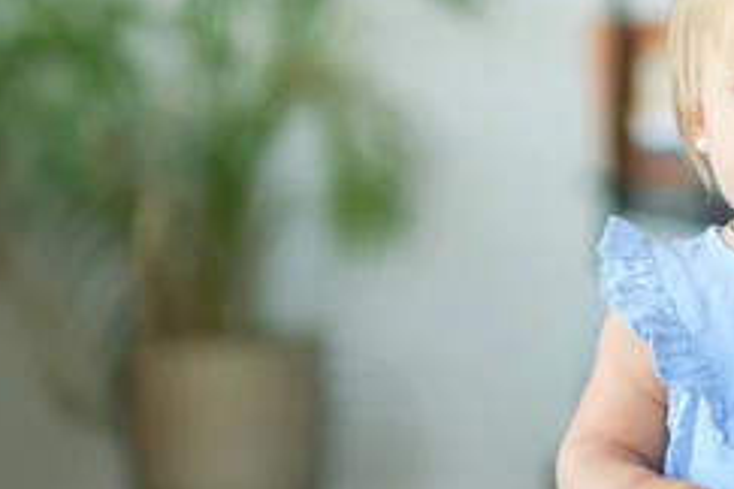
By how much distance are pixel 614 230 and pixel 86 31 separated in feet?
9.84

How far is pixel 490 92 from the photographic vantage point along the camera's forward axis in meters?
4.89

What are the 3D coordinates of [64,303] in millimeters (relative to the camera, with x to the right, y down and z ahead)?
(-475, 93, 4708)

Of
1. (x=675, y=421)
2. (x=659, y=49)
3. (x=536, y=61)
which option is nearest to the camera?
(x=675, y=421)

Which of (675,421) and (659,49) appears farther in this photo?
(659,49)

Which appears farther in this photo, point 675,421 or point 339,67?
point 339,67

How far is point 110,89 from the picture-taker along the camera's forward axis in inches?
173

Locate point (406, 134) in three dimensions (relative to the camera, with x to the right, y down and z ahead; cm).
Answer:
(6, -18, 478)

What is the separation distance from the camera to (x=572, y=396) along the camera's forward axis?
16.1 ft

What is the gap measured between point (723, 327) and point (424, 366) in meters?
3.52

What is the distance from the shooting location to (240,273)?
14.8ft

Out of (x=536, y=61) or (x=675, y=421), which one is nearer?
(x=675, y=421)

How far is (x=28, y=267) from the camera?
4.69 meters

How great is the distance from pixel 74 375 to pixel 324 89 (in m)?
0.63

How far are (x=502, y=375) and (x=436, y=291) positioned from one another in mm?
181

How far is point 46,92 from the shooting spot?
4.40m

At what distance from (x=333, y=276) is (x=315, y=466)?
0.45 m

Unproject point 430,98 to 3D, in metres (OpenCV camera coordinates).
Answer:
(0.10, -0.24, 4.86)

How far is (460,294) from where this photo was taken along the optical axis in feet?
16.1

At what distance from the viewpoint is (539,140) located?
4.91 m

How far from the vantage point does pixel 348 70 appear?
4.70 metres

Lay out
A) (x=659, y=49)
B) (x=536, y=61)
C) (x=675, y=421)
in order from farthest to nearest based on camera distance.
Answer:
(x=536, y=61) → (x=659, y=49) → (x=675, y=421)

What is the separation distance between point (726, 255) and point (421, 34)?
346 cm
